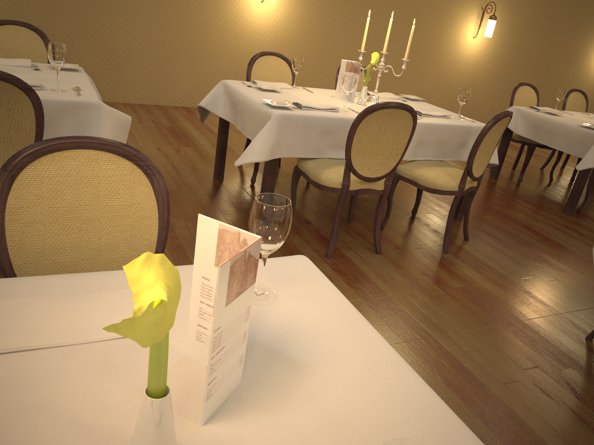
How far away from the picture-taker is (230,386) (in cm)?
82

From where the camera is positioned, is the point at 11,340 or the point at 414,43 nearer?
the point at 11,340

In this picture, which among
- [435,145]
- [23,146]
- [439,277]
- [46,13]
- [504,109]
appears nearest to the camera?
[23,146]

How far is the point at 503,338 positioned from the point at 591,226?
2465 millimetres

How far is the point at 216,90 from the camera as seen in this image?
144 inches

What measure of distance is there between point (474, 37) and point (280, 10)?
311 centimetres

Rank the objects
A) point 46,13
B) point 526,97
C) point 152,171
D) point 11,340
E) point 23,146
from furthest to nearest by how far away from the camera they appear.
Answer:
point 526,97 > point 46,13 > point 23,146 > point 152,171 > point 11,340

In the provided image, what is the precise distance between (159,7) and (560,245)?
4.61 metres

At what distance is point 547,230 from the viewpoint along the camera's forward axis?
4.13 metres

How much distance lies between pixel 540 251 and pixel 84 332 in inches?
138

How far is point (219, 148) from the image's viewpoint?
3880 millimetres

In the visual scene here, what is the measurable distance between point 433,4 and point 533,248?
456cm

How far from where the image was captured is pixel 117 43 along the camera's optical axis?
5.54 meters

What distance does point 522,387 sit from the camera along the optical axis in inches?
87.0

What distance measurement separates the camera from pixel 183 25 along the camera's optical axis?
5.75 meters

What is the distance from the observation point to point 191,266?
3.94 ft

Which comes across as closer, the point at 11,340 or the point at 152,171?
the point at 11,340

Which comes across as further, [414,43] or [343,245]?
[414,43]

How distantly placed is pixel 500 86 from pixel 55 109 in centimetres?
738

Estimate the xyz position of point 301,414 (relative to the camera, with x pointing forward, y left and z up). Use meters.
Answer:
(0.82, -0.01, -0.31)

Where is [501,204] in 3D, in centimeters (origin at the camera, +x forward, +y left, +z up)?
(458, -182, 16)

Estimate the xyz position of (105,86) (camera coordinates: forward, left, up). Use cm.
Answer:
(567, 211, 150)

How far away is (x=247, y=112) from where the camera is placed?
3240 mm
